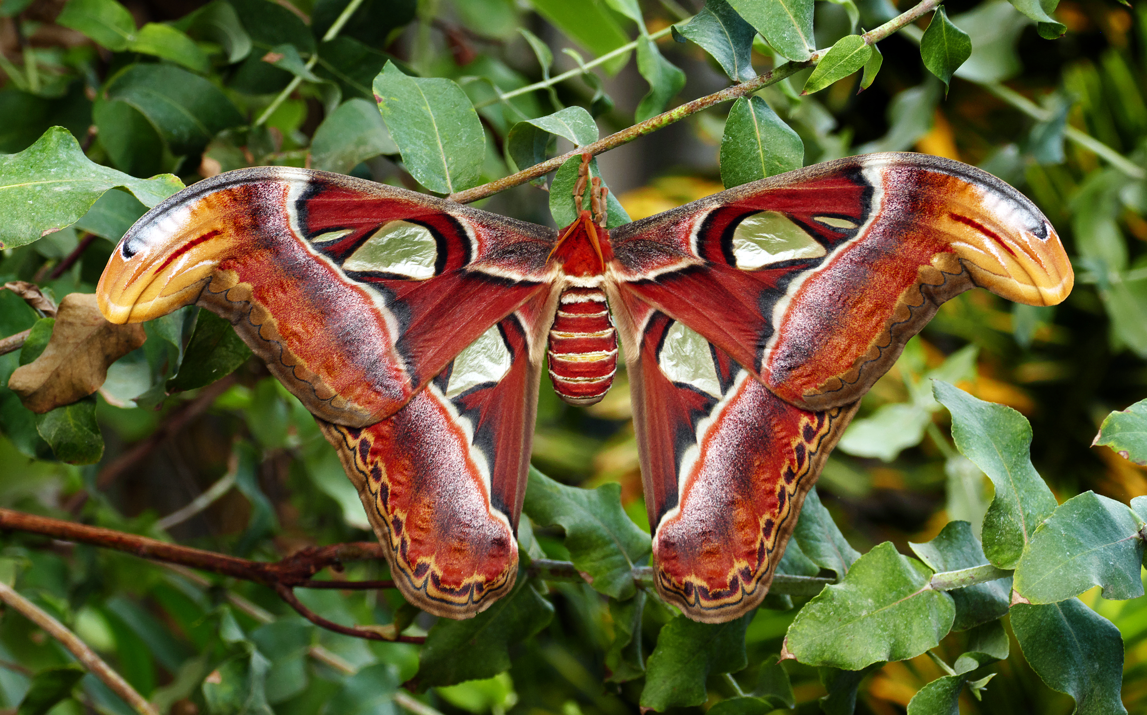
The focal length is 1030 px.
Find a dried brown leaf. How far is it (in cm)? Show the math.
Location: (74, 356)
Edge pixels: (24, 404), (111, 323)
Size in pixels = √((111 − 24)² + (404 − 323)²) = 119 px
Physical size ≈ 2.8 cm
Distance from the camera = focal length × physical size / size in pixels = 1030 × 2.8 / 119 = 24.2 cm
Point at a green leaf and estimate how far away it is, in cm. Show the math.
Location: (1004, 469)
Edge pixels: (946, 382), (1018, 561)
Size in pixels = √((1018 − 946)² + (561 − 382)²) = 193 px
Physical size ≈ 4.5 cm
Distance from the camera = focal length × physical size / size in pixels = 1030 × 4.5 / 193 = 24.0 cm
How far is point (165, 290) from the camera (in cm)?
22.6
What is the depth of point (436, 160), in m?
0.262
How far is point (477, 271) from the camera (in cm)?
27.2
